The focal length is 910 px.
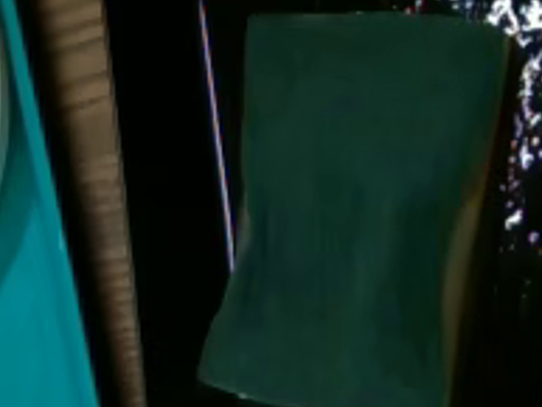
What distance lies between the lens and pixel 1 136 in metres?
0.247

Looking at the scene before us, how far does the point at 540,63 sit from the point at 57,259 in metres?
0.131

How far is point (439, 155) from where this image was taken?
20.3 centimetres

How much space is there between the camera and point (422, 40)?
0.664ft

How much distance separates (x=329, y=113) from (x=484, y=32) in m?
0.037

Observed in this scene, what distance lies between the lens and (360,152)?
0.204 metres

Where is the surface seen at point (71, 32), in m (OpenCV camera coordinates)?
(-0.057, -0.049, 0.259)

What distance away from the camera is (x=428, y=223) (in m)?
0.204

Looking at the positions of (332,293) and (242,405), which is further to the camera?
(242,405)

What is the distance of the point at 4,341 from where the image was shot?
0.839 ft

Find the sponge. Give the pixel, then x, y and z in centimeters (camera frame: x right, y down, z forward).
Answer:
(352, 220), at (1.7, 0.4, 20.5)

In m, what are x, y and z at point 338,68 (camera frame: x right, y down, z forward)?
(0.014, -0.029, 0.206)

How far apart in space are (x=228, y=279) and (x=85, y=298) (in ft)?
0.146

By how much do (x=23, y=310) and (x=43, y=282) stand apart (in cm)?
1.0

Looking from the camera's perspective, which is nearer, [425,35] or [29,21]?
[425,35]

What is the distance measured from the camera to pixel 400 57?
0.203 m

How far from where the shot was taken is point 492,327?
22.1 cm
